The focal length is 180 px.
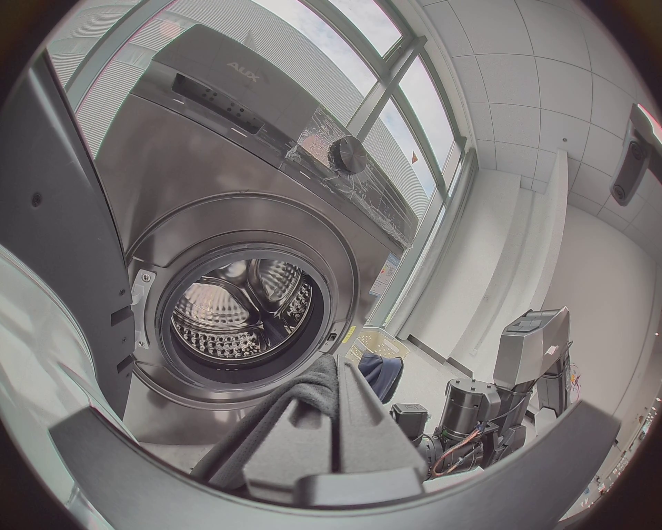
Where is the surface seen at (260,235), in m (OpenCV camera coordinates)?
(-0.098, -0.040, 0.236)

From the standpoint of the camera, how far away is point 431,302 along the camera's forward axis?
2181 millimetres

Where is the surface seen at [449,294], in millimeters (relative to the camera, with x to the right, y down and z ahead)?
(1544, 385, 2063)

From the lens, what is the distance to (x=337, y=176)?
0.248 metres

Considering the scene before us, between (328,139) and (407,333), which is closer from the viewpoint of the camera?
(328,139)

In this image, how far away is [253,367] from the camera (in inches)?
14.66

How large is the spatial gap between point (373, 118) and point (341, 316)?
121.1cm

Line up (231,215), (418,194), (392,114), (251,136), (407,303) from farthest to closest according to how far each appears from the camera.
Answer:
(407,303)
(418,194)
(392,114)
(231,215)
(251,136)

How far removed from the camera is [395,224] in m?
0.369

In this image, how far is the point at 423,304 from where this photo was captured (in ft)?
7.403

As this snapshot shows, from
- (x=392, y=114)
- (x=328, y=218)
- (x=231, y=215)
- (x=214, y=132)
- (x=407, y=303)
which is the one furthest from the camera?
(x=407, y=303)

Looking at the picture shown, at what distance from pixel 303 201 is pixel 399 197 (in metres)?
0.225

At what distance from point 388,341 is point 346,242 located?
2.361ft

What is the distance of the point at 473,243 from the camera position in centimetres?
197.1

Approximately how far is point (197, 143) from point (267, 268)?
1.500ft

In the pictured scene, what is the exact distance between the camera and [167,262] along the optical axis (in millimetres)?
174

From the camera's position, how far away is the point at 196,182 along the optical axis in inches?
6.22

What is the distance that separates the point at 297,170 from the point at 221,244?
0.452 feet

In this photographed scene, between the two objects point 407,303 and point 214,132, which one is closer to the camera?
point 214,132

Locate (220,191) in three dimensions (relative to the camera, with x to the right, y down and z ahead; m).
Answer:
(-0.127, -0.084, 0.178)

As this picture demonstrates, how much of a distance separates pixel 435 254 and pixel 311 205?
7.380 ft

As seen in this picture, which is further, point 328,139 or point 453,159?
point 453,159

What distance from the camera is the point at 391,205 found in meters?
0.345
